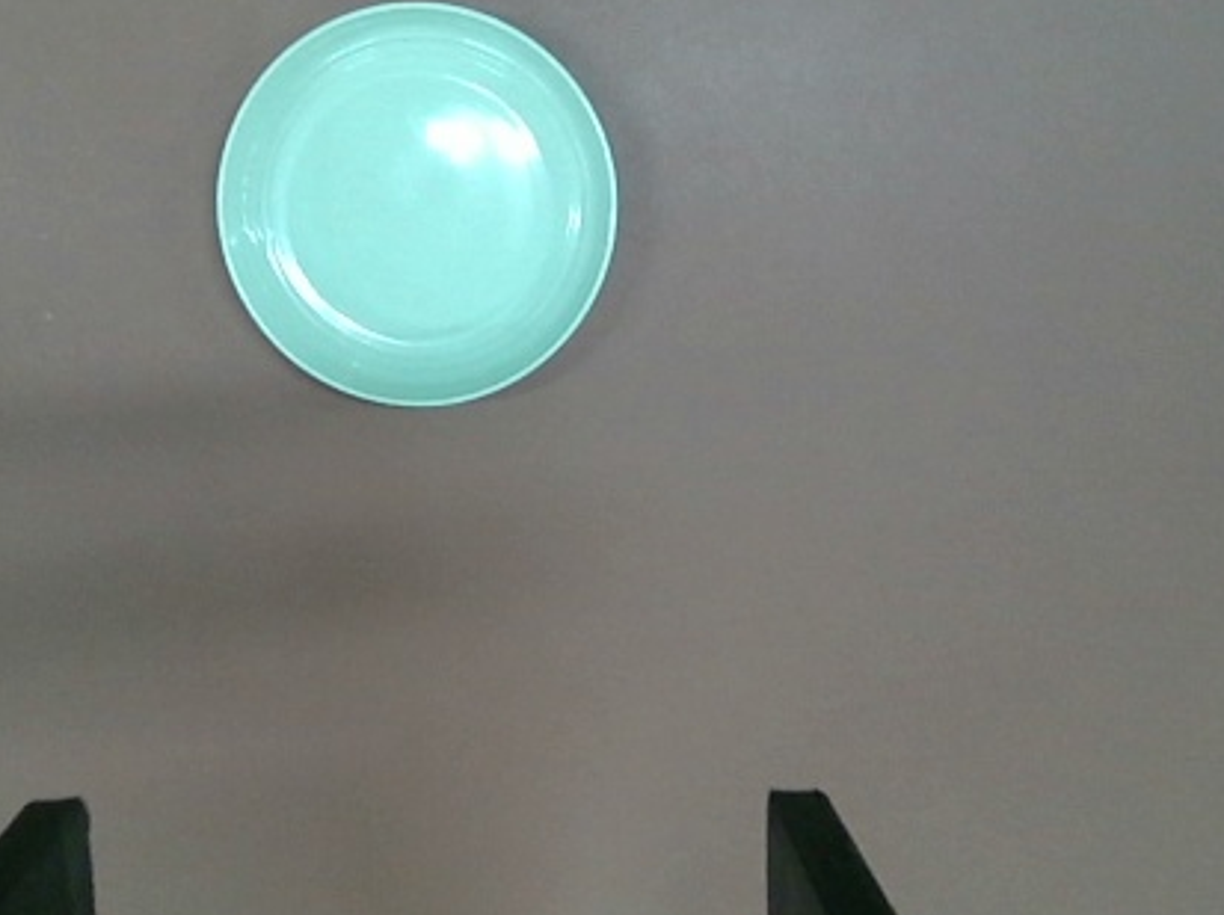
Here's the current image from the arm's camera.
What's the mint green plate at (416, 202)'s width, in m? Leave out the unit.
0.198

